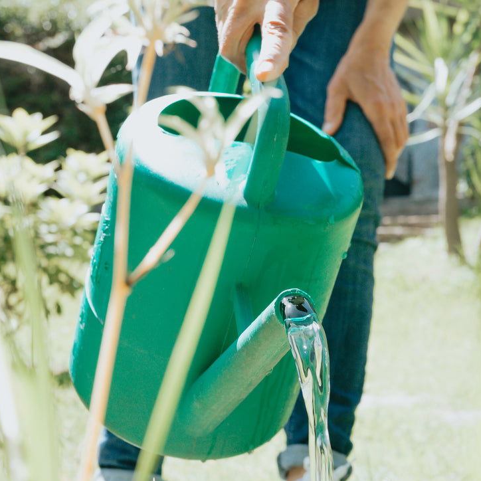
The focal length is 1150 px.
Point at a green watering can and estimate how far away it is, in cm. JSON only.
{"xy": [249, 278], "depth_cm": 110.8}
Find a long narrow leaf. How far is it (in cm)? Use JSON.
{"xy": [183, 351], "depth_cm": 65.5}
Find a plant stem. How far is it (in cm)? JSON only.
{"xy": [105, 363], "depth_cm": 66.8}
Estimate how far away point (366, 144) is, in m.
1.558
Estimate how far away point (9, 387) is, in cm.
63.3
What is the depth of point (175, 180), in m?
1.079
